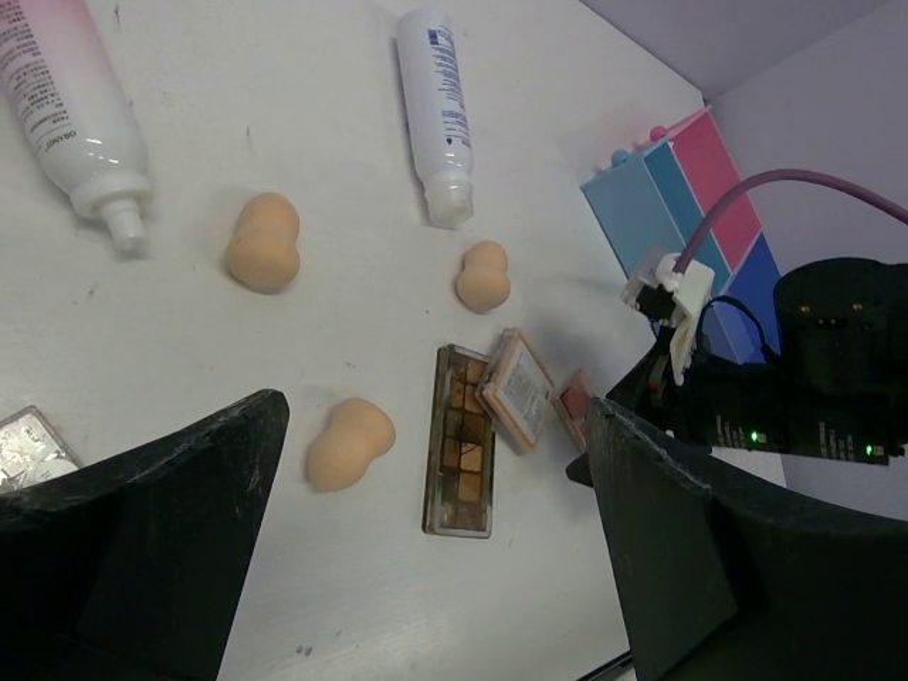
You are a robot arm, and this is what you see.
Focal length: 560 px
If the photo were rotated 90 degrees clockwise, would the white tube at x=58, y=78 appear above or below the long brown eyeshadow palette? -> Above.
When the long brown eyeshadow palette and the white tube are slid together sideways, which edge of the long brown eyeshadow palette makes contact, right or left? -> Left.
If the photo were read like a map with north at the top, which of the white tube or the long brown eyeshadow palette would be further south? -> The long brown eyeshadow palette.
